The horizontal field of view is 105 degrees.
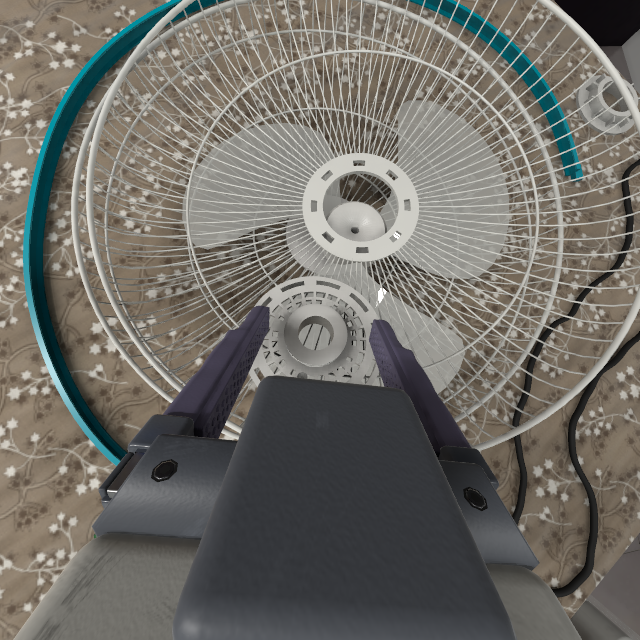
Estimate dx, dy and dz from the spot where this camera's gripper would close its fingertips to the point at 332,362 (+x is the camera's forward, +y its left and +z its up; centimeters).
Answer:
(1.4, -0.9, -2.9)

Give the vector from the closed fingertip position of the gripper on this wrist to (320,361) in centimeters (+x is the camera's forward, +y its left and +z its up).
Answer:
(-0.1, 0.0, -2.6)

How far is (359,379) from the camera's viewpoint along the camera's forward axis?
0.591 ft

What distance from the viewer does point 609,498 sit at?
0.27 meters

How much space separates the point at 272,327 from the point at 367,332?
0.247 feet

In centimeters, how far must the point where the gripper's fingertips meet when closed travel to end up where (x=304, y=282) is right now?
5.2

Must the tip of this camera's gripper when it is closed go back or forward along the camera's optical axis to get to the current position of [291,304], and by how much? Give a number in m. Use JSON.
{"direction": "forward", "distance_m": 0.028}

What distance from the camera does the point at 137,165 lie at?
27.3 centimetres

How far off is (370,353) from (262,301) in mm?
95

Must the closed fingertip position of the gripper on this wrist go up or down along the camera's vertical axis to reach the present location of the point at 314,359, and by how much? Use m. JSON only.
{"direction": "down", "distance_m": 0.025}

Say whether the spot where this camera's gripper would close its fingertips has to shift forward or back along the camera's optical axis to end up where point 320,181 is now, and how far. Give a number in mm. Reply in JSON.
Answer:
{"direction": "forward", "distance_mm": 67}

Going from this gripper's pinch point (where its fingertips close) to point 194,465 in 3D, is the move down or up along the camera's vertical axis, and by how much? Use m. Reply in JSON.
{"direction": "down", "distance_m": 0.029}

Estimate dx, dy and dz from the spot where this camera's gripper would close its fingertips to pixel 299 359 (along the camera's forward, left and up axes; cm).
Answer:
(-0.1, 1.5, -2.5)

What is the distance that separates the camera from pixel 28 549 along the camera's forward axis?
0.22 metres

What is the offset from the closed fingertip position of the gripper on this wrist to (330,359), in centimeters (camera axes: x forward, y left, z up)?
(0.0, -0.7, -2.5)

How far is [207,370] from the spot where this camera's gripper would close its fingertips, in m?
0.09

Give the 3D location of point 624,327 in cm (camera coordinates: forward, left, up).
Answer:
(16.5, -20.8, -0.5)

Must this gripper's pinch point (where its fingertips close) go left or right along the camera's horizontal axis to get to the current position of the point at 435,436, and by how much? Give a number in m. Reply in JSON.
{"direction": "right", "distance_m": 0.038}

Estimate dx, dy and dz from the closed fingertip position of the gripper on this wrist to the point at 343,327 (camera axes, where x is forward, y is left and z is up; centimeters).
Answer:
(0.9, -1.7, -0.3)

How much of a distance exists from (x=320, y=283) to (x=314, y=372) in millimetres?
79
